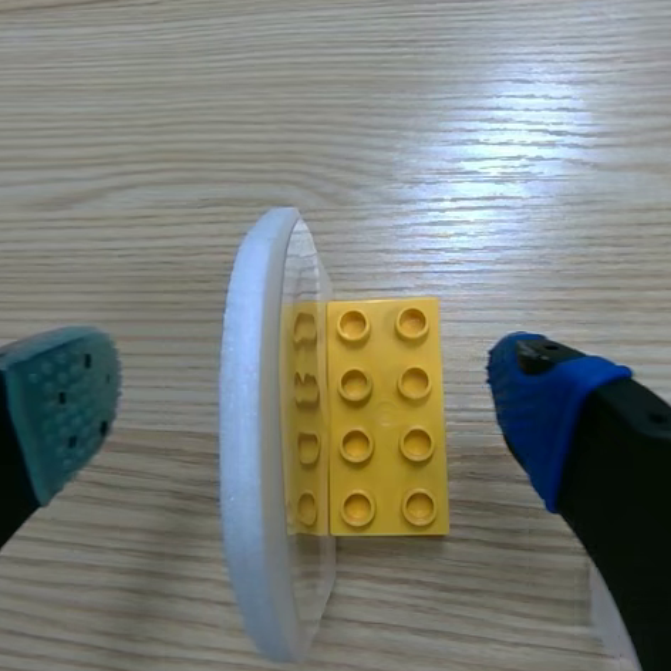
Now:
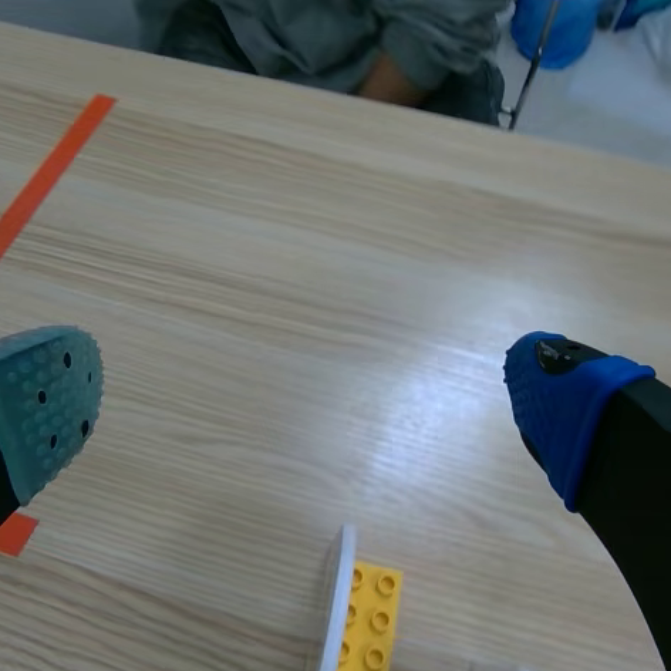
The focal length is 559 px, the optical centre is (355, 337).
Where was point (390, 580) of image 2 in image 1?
[416, 315]
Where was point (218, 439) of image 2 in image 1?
[105, 189]
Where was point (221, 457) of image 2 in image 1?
[116, 212]
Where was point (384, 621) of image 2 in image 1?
[422, 384]
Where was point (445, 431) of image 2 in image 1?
[464, 68]
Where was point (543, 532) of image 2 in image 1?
[668, 181]
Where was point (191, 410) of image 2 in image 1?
[55, 159]
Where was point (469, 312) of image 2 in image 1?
out of view
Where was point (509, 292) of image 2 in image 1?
out of view
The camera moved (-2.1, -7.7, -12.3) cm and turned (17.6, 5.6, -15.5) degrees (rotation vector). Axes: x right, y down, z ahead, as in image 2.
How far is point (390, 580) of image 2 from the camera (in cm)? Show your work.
In image 1: (416, 315)
Lens distortion: small
Without the rotation = (416, 315) rotated by (-17.6, -5.6, 15.5) degrees = (343, 498)
Disparity in y = 498 − 580 = -82 px
Pixels from centre = 498 − 337 = 161 px
Depth = (focal length × move down − pixels from centre × move ahead) / disparity = (559 × (-7.7) − 161 × (-12.3)) / (-82) = (-4304.3 − (-1980.3)) / (-82) = -2324 / (-82) = 28.3 cm
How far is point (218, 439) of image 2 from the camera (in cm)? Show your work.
In image 1: (105, 189)
Lens distortion: small
Without the rotation = (105, 189) rotated by (-17.6, -5.6, 15.5) degrees = (78, 292)
Disparity in y = 292 − 439 = -147 px
Pixels from centre = 292 − 337 = -45 px
Depth = (focal length × move down − pixels from centre × move ahead) / disparity = (559 × (-7.7) − (-45) × (-12.3)) / (-147) = (-4304.3 − 553.5) / (-147) = -4857.8 / (-147) = 33.0 cm
